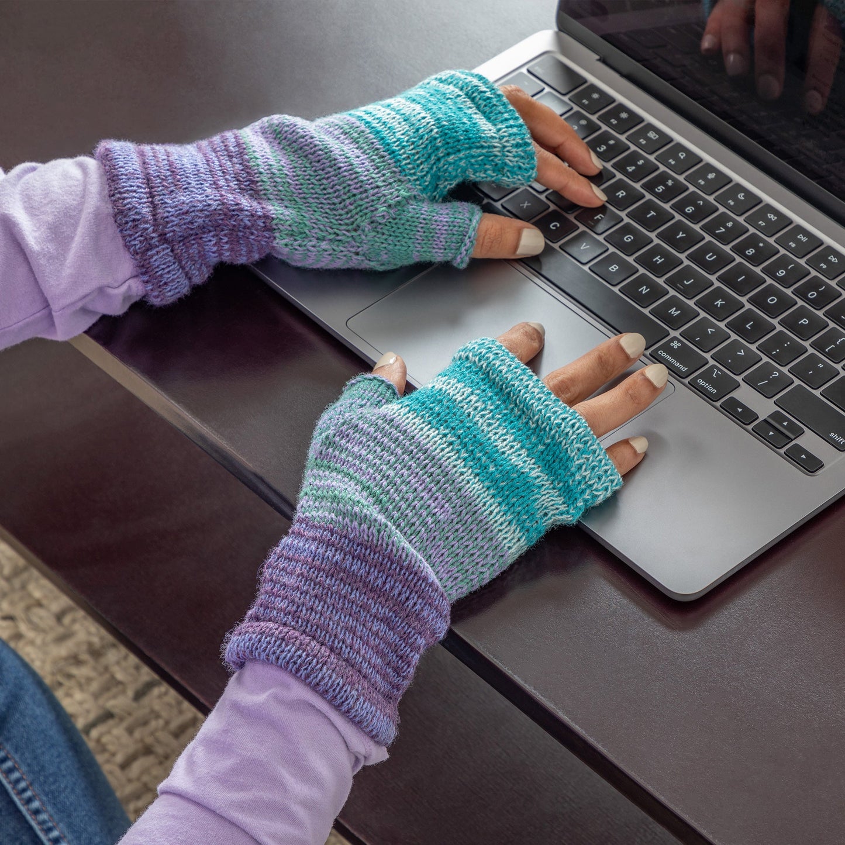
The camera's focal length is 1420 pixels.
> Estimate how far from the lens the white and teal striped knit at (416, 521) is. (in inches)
24.9 inches
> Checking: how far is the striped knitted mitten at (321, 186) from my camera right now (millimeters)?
712 millimeters
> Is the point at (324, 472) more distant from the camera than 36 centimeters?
Yes
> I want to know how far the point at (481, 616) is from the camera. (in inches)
24.9 inches
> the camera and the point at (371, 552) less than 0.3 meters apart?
No
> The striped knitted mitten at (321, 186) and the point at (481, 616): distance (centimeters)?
23.3 centimeters
